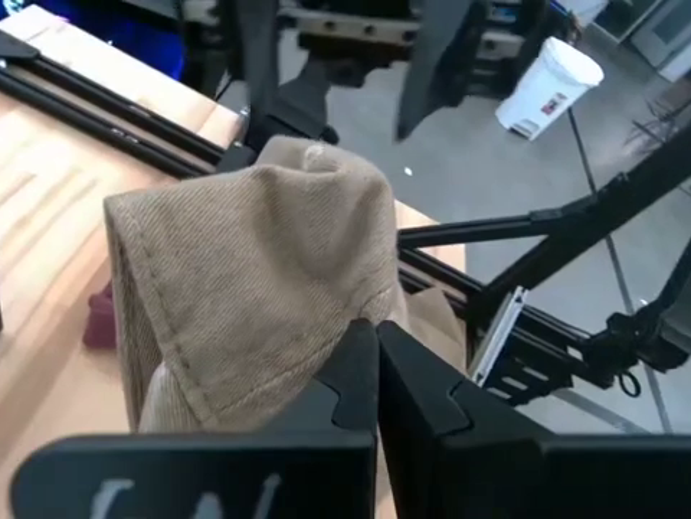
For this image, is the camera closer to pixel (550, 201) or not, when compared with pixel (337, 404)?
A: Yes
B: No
B: No
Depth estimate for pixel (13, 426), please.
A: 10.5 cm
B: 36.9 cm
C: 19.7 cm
B: 36.9 cm
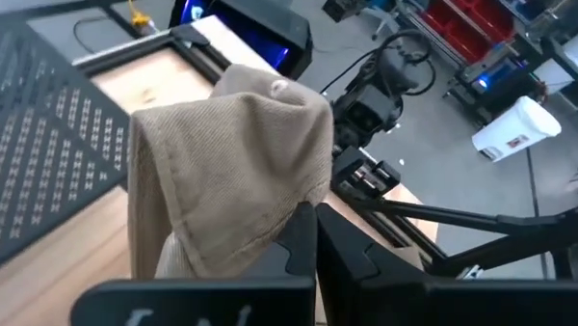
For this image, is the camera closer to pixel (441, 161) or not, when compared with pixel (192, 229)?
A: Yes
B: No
B: No
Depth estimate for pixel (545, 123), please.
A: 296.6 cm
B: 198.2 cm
A: 296.6 cm
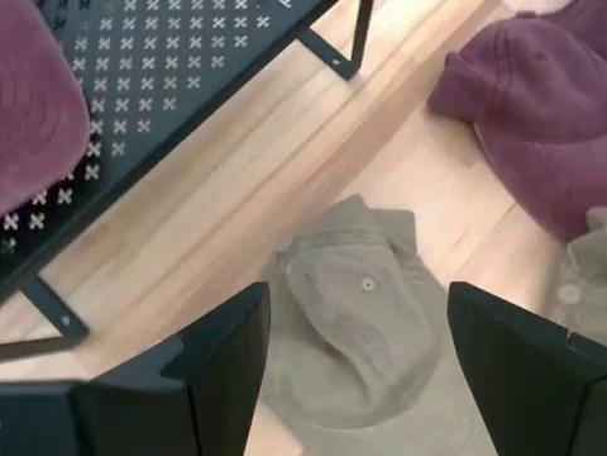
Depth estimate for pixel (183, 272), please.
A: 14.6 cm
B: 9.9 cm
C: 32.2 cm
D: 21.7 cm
C: 32.2 cm
